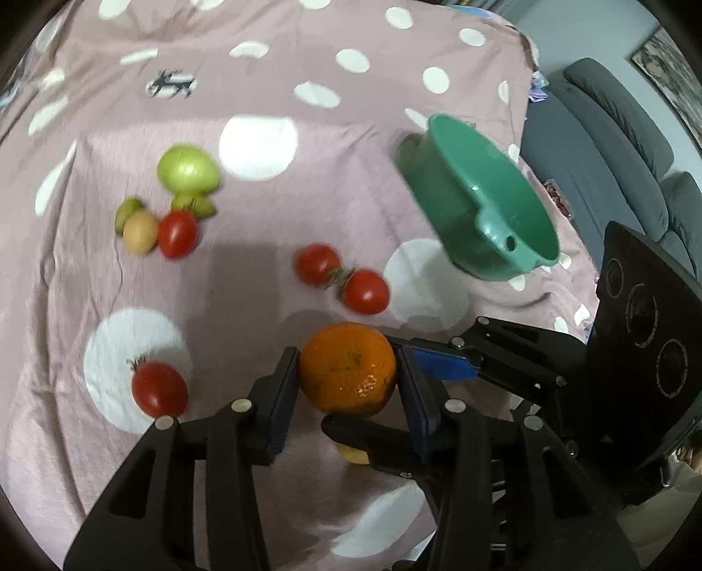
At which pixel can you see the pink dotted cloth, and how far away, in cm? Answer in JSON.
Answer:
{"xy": [246, 281], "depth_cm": 15.8}

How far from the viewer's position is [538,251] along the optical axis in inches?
10.52

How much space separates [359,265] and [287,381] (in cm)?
11.9

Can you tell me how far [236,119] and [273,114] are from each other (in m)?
0.083

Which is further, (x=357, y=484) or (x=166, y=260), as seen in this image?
(x=166, y=260)

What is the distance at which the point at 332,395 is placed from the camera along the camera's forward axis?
0.096m

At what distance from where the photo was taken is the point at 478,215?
0.177m

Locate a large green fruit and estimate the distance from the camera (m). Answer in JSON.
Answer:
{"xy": [189, 171], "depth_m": 0.143}

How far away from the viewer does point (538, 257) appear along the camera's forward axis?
18.6cm

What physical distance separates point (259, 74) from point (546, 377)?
0.442 metres

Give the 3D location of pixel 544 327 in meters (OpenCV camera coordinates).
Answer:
(0.252, 0.053, 0.283)

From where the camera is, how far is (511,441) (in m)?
0.062

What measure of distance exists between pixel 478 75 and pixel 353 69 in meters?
0.319

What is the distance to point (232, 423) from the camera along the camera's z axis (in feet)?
0.218

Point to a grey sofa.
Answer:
(614, 132)

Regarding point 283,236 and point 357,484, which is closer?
point 357,484

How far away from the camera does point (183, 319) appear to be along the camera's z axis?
131 millimetres

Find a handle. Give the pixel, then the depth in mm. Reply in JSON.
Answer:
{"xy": [483, 211], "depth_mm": 177}

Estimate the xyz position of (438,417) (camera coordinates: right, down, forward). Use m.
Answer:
(0.027, 0.040, 0.073)

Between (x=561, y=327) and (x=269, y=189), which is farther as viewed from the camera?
(x=561, y=327)

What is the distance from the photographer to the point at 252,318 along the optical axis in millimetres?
150
